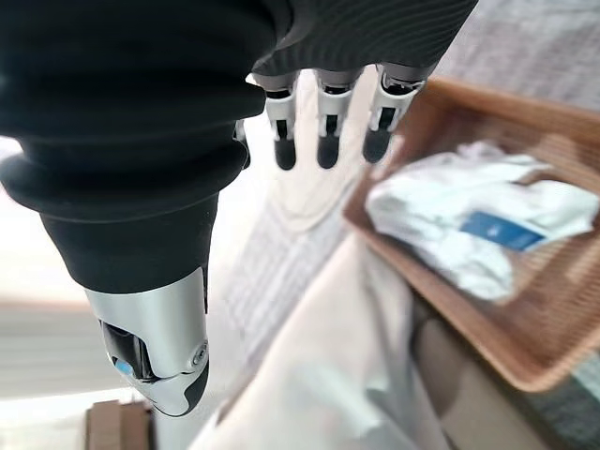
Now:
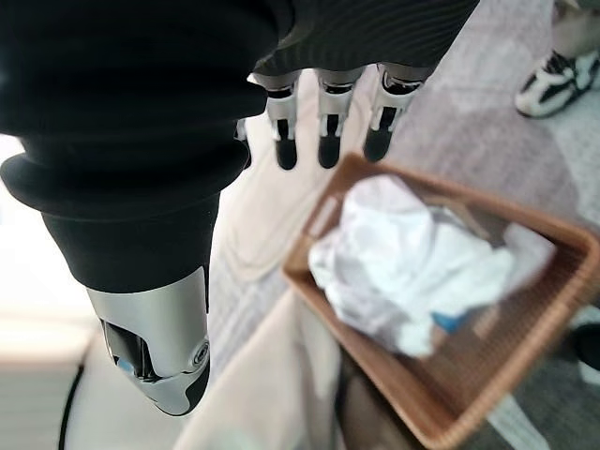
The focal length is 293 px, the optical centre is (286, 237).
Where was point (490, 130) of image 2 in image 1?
[586, 49]
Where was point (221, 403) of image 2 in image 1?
[297, 343]
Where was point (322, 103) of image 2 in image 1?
on the gripper
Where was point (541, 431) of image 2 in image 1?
out of view
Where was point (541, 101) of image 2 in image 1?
out of view
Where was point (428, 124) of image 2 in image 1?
[509, 44]
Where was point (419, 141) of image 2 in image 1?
[497, 65]
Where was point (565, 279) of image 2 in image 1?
out of view
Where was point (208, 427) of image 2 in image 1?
[287, 364]
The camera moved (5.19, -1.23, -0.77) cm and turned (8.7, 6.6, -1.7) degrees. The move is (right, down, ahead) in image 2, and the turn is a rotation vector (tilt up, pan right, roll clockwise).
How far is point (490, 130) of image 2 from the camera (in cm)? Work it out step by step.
In image 1: (586, 49)
Lens distortion: too large to triangulate
Estimated depth ≈ 60.2 cm
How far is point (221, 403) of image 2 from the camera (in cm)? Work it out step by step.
In image 1: (297, 343)
Lens distortion: small
Without the rotation = (297, 343) rotated by (-8.7, -6.6, 1.7) degrees = (259, 397)
Disparity in x = 259 - 221 = 38 px
Pixels from centre = 259 - 286 = -27 px
Depth = (focal length × move right - pixels from centre × move ahead) / disparity = (293 × 5.19 - (-27) × (-0.77)) / 38 = (1520.67 - 20.79) / 38 = 1499.88 / 38 = 39.5 cm
